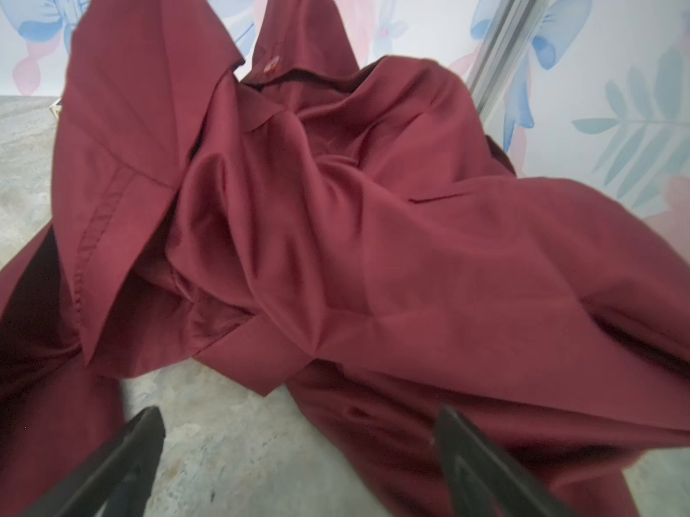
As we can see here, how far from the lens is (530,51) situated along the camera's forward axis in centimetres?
38.4

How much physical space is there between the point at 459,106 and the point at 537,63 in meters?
0.268

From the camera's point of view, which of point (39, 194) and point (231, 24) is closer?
point (39, 194)

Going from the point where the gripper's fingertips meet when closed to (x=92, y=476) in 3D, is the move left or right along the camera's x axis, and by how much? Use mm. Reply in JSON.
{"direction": "left", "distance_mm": 33}

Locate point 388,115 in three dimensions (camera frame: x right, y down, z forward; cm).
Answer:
(2.6, -8.8, 19.7)

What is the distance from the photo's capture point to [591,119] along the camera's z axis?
32.5cm

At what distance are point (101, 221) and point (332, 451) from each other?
143 mm

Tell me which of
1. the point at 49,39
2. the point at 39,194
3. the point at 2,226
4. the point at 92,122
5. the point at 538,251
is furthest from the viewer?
the point at 49,39

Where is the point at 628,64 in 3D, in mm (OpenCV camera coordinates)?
(240, -157, 296)

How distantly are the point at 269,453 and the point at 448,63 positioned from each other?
470 mm

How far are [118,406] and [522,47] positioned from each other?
0.516 meters

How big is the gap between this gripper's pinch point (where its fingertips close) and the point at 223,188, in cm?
8.3

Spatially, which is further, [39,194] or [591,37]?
[591,37]

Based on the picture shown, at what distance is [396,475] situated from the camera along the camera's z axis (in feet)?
0.448

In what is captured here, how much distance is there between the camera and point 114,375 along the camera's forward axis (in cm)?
12.8

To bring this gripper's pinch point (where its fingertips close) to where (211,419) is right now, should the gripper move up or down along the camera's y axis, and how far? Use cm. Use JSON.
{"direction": "down", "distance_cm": 2.8}

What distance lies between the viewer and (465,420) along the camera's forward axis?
0.095 meters

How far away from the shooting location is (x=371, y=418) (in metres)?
0.142

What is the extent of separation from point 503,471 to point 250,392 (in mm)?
120

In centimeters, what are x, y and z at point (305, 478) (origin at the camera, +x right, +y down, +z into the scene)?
(-1.9, 9.8, 13.6)

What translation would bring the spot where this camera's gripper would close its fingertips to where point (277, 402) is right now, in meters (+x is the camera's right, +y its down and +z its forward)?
(-0.021, 0.023, 0.061)

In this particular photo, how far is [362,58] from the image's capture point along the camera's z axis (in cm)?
38.6

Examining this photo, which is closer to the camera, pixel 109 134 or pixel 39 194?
pixel 109 134

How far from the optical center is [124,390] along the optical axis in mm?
139

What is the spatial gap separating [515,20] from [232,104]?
0.410 meters

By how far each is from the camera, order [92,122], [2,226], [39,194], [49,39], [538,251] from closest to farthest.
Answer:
[92,122] → [538,251] → [2,226] → [39,194] → [49,39]

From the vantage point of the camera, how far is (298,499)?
131 mm
